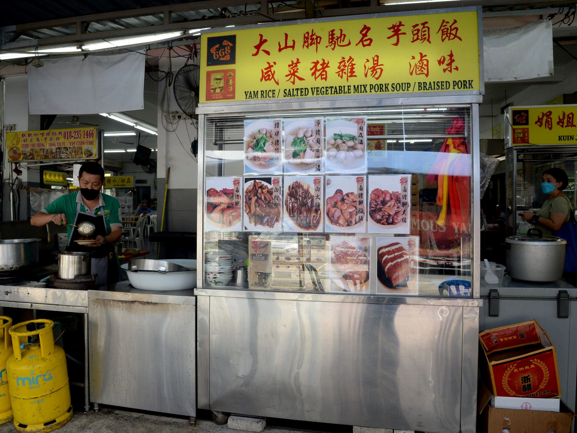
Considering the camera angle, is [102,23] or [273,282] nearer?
[273,282]

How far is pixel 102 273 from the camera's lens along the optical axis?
2.99 metres

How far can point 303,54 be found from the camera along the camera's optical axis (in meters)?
2.36

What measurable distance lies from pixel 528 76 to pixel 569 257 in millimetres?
1973

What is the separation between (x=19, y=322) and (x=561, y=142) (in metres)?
6.52

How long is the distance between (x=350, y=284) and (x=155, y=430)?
160 cm

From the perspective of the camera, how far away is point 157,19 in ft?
14.8

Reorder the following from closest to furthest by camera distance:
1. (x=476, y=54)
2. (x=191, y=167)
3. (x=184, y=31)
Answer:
(x=476, y=54) → (x=184, y=31) → (x=191, y=167)

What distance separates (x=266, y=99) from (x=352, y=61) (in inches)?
22.9

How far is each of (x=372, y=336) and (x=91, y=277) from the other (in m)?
2.02

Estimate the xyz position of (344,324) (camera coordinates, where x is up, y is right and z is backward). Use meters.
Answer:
(-0.67, 0.35, -2.32)

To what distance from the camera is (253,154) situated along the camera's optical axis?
251 cm

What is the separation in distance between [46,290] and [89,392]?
0.79 metres

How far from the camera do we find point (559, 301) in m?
2.52

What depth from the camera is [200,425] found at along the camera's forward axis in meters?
2.49

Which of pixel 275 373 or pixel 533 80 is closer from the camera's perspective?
pixel 275 373

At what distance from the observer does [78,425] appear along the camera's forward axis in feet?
8.14

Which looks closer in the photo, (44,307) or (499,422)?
(499,422)

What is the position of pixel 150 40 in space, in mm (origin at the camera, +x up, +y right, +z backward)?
(2018, -1577, -4252)

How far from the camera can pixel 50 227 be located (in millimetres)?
5037

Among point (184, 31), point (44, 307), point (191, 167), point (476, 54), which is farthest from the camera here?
point (191, 167)

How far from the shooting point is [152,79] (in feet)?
20.0

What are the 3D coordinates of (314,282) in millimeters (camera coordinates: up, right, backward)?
(-427, 166, -2414)
